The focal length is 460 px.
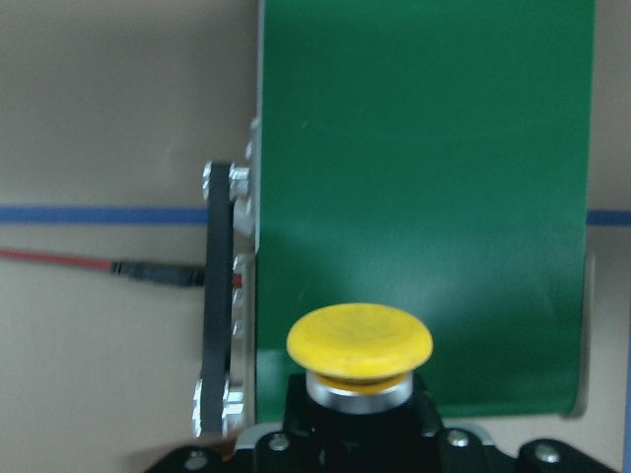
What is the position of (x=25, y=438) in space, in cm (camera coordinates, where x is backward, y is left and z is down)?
(-26.5, 17.1, 11.7)

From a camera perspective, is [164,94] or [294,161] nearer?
[294,161]

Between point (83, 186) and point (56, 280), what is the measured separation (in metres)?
0.056

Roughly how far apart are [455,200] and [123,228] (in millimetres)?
184

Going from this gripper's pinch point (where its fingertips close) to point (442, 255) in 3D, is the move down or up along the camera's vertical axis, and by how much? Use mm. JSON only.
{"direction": "up", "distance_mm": 50}

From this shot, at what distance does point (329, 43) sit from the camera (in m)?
0.195

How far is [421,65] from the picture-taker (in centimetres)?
19.9

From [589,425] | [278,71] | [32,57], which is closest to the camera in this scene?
[278,71]

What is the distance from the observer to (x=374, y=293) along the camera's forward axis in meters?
0.201

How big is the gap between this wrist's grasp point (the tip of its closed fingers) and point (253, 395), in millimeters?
60

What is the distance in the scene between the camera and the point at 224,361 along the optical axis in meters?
0.206

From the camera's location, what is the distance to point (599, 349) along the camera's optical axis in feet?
0.971

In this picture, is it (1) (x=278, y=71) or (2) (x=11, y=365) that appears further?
(2) (x=11, y=365)

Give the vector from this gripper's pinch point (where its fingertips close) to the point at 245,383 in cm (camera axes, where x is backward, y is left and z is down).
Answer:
(-4.7, 4.6, 0.8)

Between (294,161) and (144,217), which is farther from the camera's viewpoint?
(144,217)

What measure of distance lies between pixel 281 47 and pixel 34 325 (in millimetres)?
209

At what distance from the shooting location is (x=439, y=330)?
204mm

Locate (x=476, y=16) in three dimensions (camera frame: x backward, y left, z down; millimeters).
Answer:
(-199, -69, -97)

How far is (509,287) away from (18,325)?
26.5cm

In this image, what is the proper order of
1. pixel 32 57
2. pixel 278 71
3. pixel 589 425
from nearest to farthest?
pixel 278 71, pixel 32 57, pixel 589 425

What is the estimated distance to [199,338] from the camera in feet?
0.891

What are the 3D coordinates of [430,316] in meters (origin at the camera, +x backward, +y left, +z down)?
(-0.203, -0.050, 0.035)

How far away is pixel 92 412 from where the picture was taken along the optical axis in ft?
0.879

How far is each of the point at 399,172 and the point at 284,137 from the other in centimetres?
5.2

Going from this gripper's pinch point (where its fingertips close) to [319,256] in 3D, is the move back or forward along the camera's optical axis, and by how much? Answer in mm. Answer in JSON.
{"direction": "forward", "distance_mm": 39}

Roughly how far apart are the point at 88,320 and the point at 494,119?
242 millimetres

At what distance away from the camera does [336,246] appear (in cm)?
19.9
